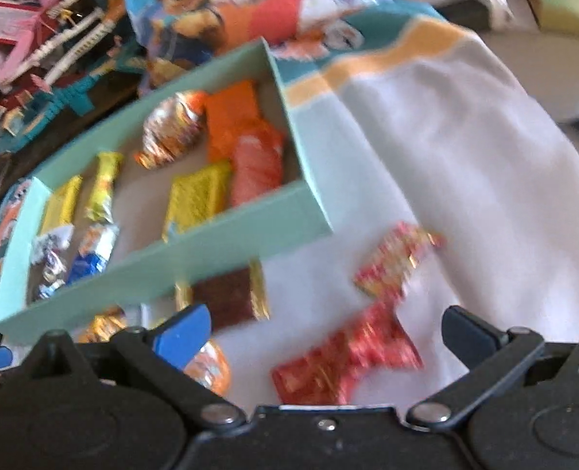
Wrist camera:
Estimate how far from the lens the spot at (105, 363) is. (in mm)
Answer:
80
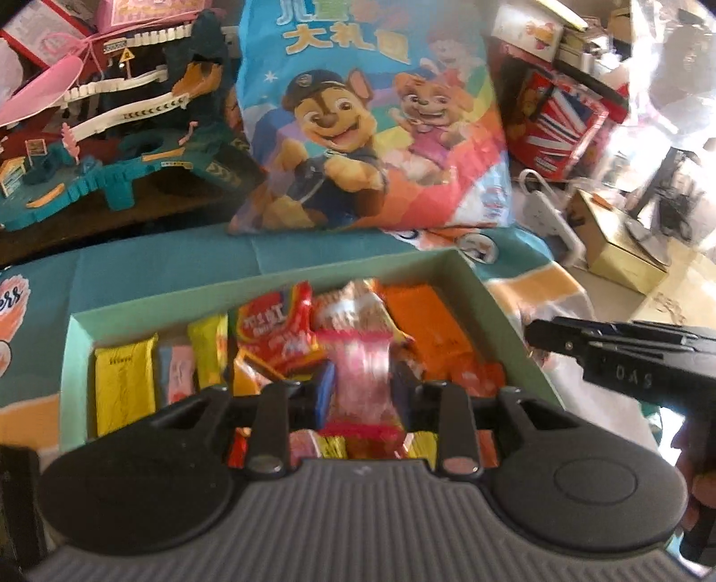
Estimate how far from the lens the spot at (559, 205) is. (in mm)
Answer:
644
